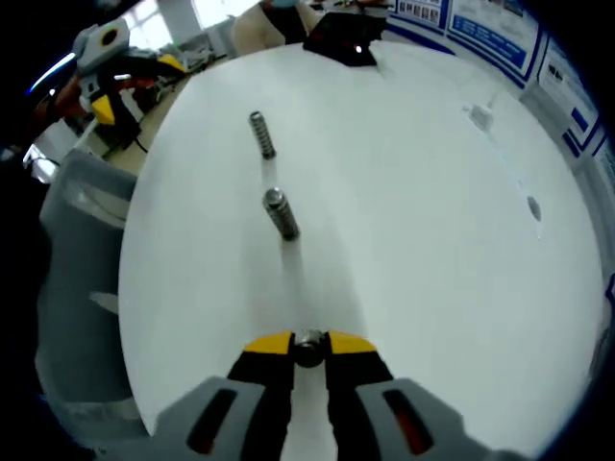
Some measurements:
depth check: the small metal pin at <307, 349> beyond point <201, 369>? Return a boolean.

false

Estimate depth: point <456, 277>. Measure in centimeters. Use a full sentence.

In camera coordinates, point <456, 277> has a depth of 14.0 centimeters.

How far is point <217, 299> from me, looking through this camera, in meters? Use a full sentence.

From the lens, point <217, 299> is about 0.153 meters away.

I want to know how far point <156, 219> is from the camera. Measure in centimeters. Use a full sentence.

The camera sees point <156, 219> at a depth of 19.3 centimeters.

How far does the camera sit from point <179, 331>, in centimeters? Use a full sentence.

From the lens, point <179, 331> is about 14.3 centimeters away.

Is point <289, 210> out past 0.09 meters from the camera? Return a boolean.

true

